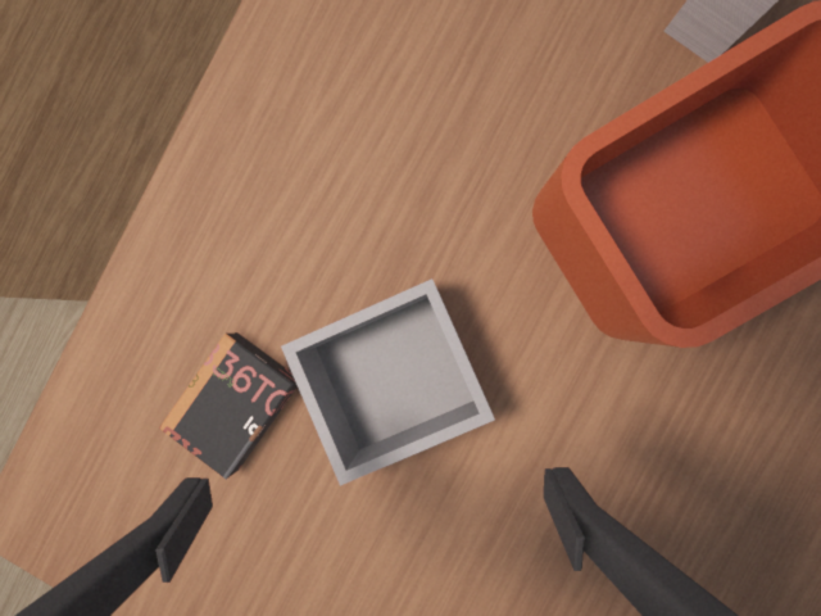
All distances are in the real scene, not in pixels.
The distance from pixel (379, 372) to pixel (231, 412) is 7.6 centimetres.
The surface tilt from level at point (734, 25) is 90°.
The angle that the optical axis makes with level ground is 86°.
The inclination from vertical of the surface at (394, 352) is 90°.
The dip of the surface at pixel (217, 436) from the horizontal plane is 0°.
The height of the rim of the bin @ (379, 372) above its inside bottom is 3.6 centimetres.
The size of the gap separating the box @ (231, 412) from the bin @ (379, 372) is 1.0 centimetres.
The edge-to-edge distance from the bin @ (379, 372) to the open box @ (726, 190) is 6.0 centimetres.
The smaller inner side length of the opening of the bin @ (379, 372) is 5.8 centimetres.
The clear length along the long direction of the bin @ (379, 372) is 6.5 centimetres.
